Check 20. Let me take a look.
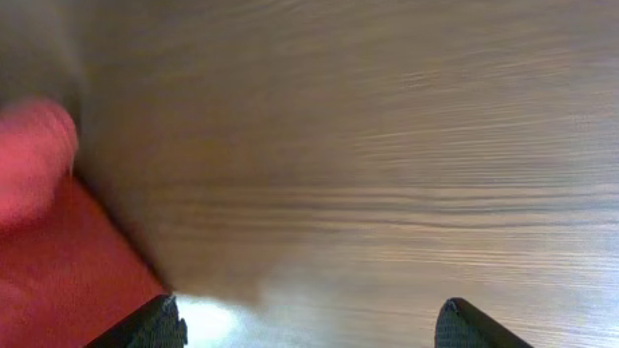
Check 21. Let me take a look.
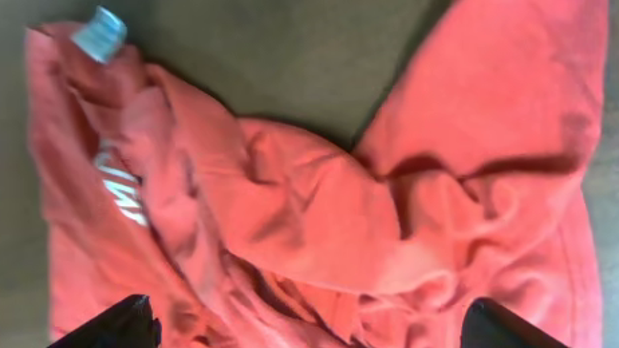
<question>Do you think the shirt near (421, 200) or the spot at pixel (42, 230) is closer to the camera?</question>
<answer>shirt near (421, 200)</answer>
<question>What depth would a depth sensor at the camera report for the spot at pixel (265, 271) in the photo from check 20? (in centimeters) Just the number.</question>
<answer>38.7</answer>
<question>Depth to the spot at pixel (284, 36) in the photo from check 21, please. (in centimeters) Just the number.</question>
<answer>30.6</answer>
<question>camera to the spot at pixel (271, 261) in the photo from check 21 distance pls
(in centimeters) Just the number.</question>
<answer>29.0</answer>
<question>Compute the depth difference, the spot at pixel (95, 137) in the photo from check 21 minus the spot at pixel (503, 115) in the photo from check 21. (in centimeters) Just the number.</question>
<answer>11.9</answer>
